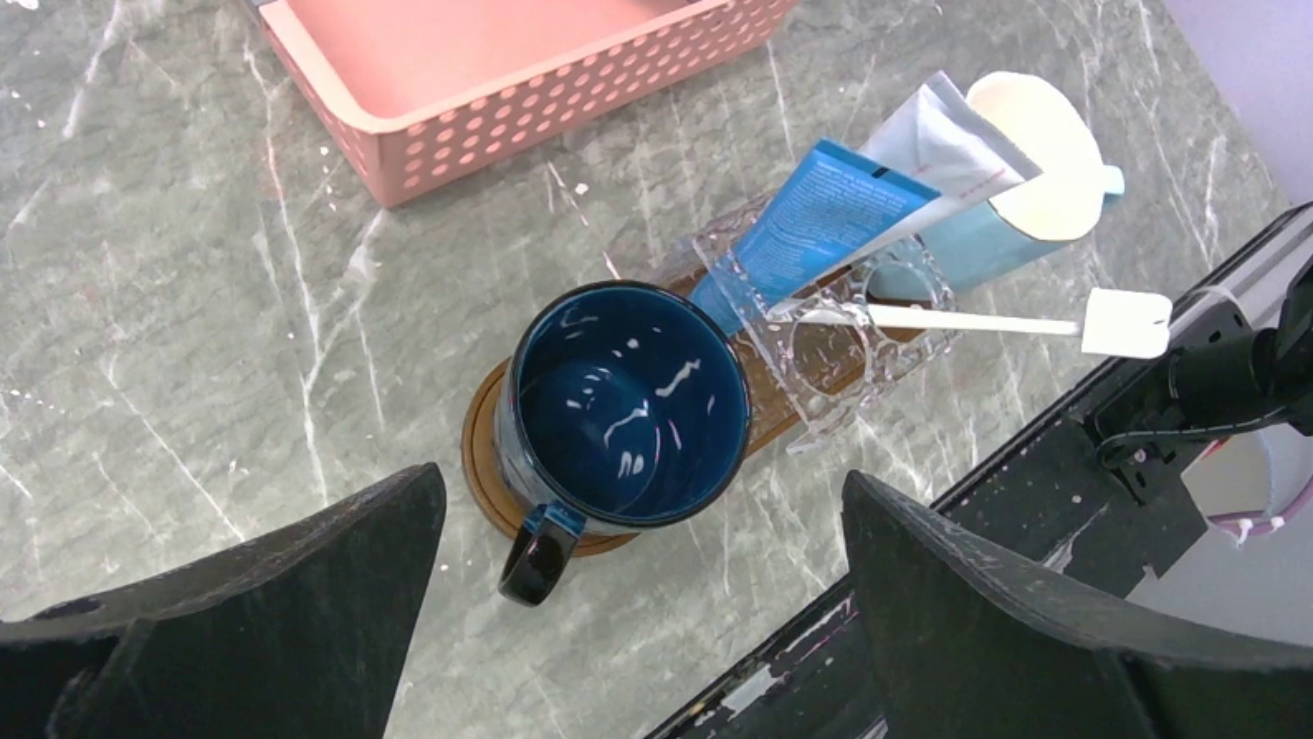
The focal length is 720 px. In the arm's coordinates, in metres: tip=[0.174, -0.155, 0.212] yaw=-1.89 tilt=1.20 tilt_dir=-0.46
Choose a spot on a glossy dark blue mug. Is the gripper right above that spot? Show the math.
Glossy dark blue mug: pixel (632, 415)
Spot straight below the gripper: (549, 531)
Offset right in the image ≈ 0.047 m
Offset up in the image ≈ 0.061 m
Image right, in the arm's axes = (cos(yaw), sin(yaw)) = (cos(-1.89), sin(-1.89)) = (-0.314, -0.949)
Image up, in the arm's axes = (-sin(yaw), cos(yaw)) = (0.949, -0.314)
Move = offset right · image right + offset up · image up = 0.047 · (-0.314, -0.949) + 0.061 · (0.949, -0.314) = (0.043, -0.064) m
New position = tip + move = (0.174, -0.155) + (0.043, -0.064) = (0.217, -0.219) m
Distance to move = √(0.043² + (-0.064)²) = 0.077 m
Lined up (within 0.02 m)? 0.077 ≥ 0.02, so no
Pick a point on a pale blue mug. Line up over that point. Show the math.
Pale blue mug: pixel (1065, 185)
Spot straight below the gripper: (549, 531)
Offset right in the image ≈ 0.214 m
Offset up in the image ≈ 0.159 m
Image right, in the arm's axes = (cos(yaw), sin(yaw)) = (cos(-1.89), sin(-1.89)) = (-0.314, -0.949)
Image up, in the arm's axes = (-sin(yaw), cos(yaw)) = (0.949, -0.314)
Move = offset right · image right + offset up · image up = 0.214 · (-0.314, -0.949) + 0.159 · (0.949, -0.314) = (0.084, -0.253) m
New position = tip + move = (0.174, -0.155) + (0.084, -0.253) = (0.258, -0.408) m
Distance to move = √(0.084² + (-0.253)²) = 0.267 m
Already lined up (within 0.02 m)? 0.267 ≥ 0.02, so no
